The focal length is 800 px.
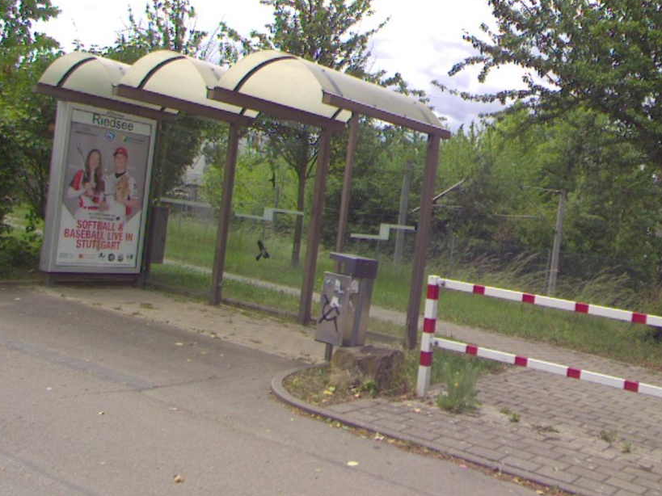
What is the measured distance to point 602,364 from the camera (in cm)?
873

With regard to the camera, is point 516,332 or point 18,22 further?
point 18,22

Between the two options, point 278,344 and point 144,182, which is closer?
point 278,344

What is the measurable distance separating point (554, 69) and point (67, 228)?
6928 millimetres

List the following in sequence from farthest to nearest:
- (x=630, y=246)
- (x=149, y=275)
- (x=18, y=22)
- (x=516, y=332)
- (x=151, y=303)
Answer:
(x=630, y=246) > (x=18, y=22) > (x=149, y=275) > (x=516, y=332) > (x=151, y=303)

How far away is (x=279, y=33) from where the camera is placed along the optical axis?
18.7 metres

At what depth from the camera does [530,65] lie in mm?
11361

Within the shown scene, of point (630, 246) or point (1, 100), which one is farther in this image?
point (630, 246)

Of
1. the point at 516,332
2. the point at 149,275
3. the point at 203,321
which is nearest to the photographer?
the point at 203,321

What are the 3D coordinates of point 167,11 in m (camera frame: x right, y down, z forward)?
(-4.52, -6.47, 23.50)

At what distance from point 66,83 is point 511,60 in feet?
19.3

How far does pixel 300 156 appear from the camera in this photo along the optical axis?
59.9 ft

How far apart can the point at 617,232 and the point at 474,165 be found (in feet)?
30.5

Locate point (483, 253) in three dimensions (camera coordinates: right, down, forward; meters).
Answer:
(8.10, 0.27, 41.28)

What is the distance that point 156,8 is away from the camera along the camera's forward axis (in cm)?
2243

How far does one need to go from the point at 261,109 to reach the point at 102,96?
2985 millimetres

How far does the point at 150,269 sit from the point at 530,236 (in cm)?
2946

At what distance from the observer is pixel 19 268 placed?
11.2 metres

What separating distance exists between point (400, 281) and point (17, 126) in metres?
9.31

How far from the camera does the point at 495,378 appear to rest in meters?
7.22

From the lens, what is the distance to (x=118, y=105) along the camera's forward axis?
10708 mm

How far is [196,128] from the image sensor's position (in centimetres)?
1223

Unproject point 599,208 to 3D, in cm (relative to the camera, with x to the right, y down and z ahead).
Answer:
(1275, -177, 3647)
